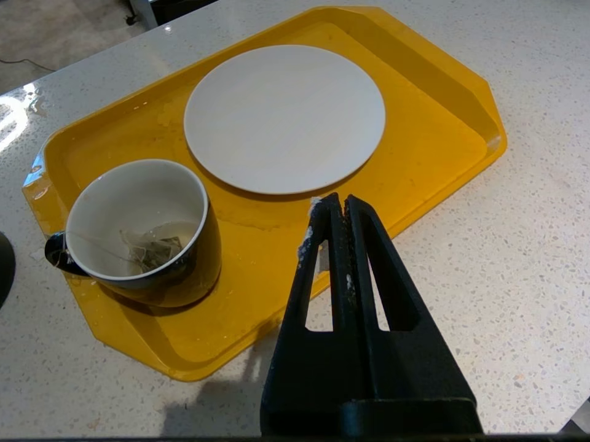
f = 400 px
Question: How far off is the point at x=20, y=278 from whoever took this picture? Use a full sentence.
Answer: In this image, the depth of the point at x=20, y=278 is roughly 34.8 centimetres.

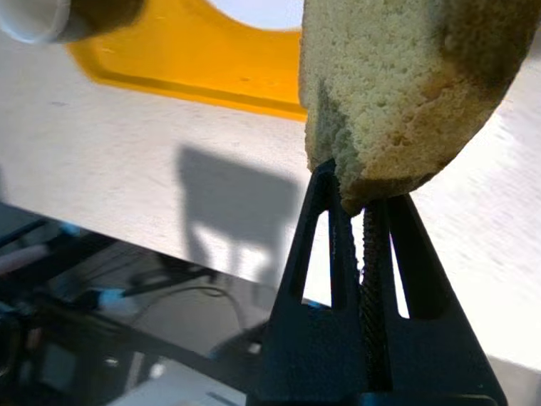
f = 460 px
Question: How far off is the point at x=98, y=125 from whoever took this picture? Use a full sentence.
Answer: In this image, the depth of the point at x=98, y=125 is roughly 50.9 centimetres.

